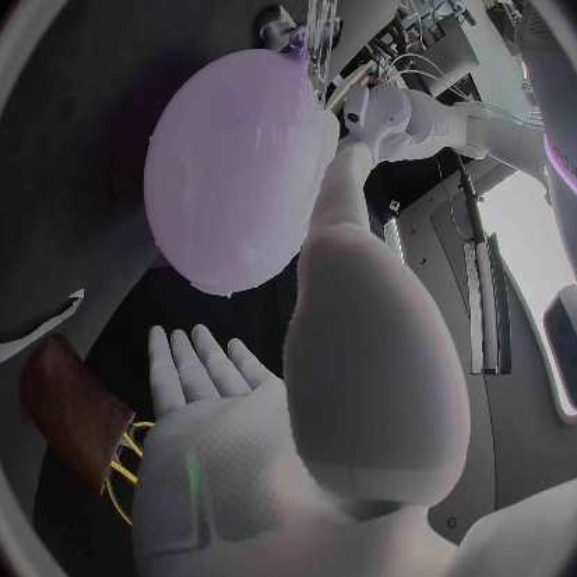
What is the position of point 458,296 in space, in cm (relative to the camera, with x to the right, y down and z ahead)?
(145.9, 5.7, 121.4)

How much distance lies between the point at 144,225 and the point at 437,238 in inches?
94.58

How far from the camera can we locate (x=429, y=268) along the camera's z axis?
5.347 feet

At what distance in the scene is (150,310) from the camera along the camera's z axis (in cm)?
49.3

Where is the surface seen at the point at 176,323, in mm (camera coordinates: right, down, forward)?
(-362, 90, 545)

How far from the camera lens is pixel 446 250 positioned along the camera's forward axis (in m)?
1.511

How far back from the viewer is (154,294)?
518 millimetres

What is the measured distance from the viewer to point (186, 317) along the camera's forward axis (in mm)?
576

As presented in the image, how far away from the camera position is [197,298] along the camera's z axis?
63.0cm

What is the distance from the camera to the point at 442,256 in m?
1.540

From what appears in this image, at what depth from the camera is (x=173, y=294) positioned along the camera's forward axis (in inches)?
22.42
